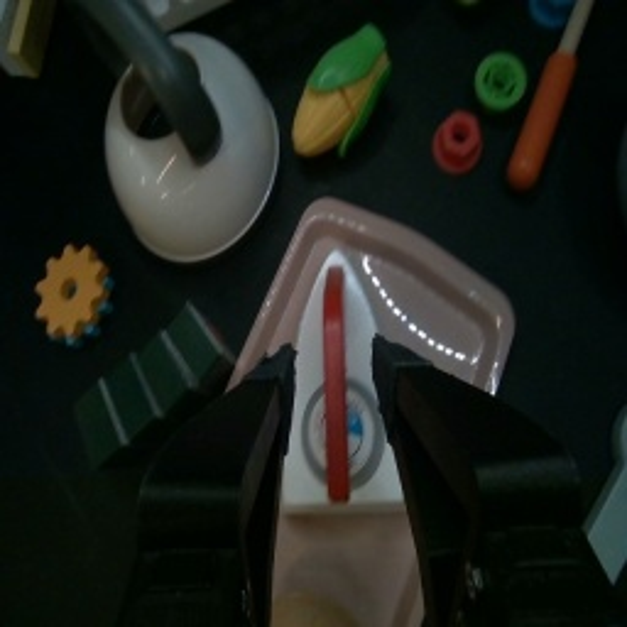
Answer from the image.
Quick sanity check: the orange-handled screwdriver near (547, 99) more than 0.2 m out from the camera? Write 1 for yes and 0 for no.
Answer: 1
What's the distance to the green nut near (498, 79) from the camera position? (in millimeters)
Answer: Roughly 269 mm from the viewpoint.
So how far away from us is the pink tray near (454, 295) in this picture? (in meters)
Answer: The pink tray near (454, 295) sits about 0.245 m away.
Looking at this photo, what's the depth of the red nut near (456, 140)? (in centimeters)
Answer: Roughly 27.2 cm.
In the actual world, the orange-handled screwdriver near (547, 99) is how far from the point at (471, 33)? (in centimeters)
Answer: About 7.3 cm, straight-line.
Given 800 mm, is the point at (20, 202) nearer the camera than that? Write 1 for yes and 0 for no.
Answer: 1
